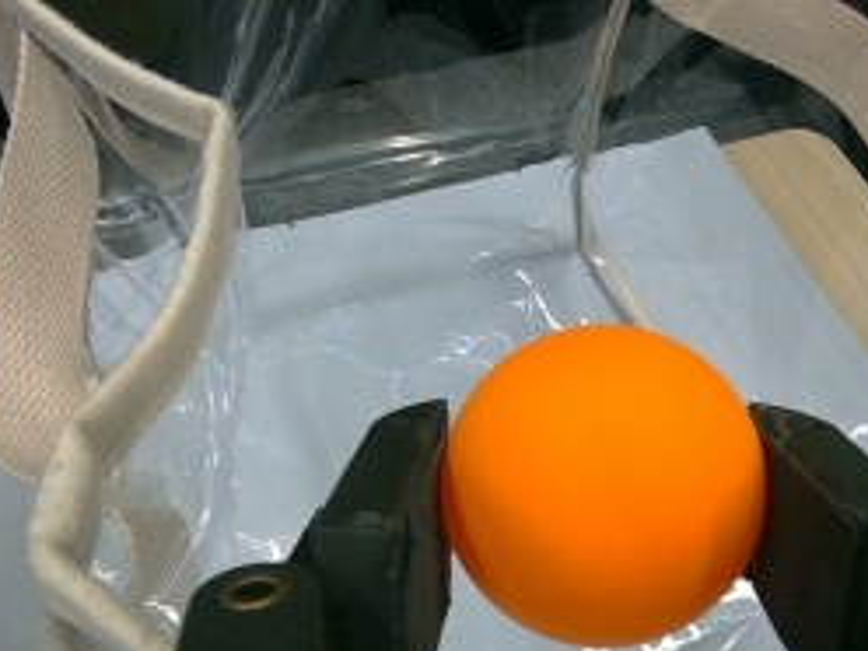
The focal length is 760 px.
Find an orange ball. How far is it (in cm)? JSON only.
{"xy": [603, 481], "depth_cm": 8.1}
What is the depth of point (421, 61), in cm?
29.3
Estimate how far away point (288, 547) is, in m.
0.303
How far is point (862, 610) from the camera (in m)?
0.072
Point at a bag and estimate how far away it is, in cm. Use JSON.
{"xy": [327, 197], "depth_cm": 37.0}
